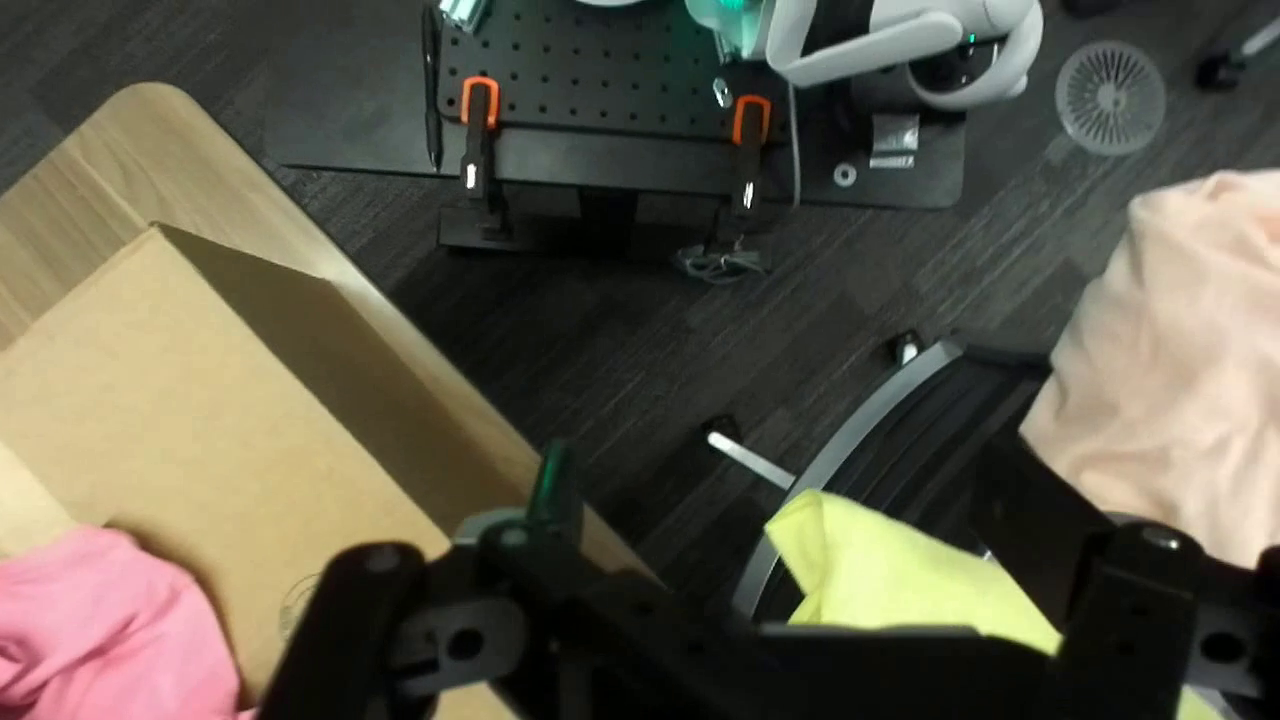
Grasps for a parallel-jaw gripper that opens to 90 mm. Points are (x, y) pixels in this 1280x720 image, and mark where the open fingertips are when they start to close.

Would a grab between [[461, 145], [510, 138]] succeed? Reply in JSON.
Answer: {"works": true}

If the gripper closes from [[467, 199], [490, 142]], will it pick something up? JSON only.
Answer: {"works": false, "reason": "finger_hits_object"}

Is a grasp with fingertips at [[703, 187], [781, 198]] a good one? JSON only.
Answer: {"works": true}

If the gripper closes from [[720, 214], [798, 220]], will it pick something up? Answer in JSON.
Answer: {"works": false, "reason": "off_balance"}

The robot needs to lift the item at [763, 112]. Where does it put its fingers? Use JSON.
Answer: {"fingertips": [[724, 155], [809, 160]]}

